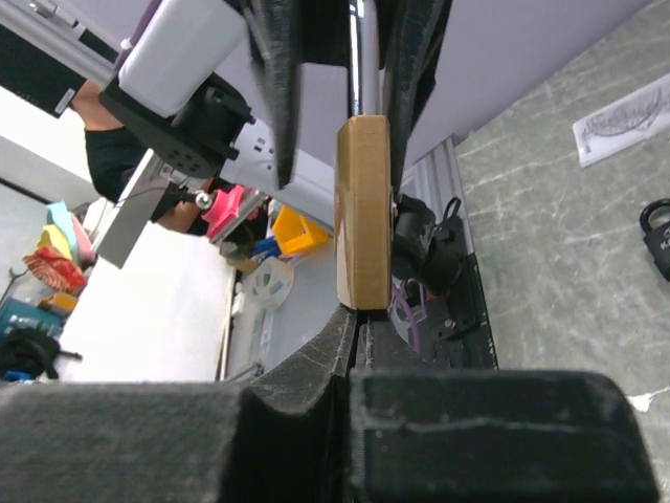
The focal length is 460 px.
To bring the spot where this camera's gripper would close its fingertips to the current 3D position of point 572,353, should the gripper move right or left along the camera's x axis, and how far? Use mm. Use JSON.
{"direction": "right", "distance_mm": 232}

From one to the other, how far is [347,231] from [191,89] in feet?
1.079

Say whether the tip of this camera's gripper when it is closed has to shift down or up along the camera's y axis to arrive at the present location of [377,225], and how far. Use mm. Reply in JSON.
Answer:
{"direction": "up", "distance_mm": 25}

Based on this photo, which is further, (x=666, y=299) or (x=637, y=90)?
(x=637, y=90)

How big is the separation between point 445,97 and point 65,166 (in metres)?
2.911

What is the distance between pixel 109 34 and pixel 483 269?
2.307 feet

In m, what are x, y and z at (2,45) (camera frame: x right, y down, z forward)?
(-0.570, -0.355, 0.840)

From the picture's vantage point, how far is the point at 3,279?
8.946 ft

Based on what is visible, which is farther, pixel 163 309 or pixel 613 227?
pixel 163 309

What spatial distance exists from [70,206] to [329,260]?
9.370 feet

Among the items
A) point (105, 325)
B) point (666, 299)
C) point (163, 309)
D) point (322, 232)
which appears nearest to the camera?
point (666, 299)

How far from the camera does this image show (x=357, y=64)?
139mm

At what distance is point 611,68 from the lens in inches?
22.92

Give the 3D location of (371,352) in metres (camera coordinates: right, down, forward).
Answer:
(0.008, 0.021, 0.094)

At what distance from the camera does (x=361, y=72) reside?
13.8 cm

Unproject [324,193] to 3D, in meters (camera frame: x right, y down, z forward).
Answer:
(-0.011, -0.065, 0.511)

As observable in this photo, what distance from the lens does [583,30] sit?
2.099 ft

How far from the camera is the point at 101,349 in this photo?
254.5cm

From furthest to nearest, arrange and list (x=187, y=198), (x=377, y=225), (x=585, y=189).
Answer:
(x=187, y=198)
(x=585, y=189)
(x=377, y=225)

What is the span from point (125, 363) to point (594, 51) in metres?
2.632

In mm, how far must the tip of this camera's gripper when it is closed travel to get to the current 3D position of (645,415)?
357

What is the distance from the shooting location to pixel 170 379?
2709 mm

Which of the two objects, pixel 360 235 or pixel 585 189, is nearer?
pixel 360 235

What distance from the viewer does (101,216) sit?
2.992 metres

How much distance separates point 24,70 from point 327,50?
893 millimetres

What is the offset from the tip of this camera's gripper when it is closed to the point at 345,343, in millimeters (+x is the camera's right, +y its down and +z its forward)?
(-8, 2, -48)

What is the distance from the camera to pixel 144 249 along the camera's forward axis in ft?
10.009
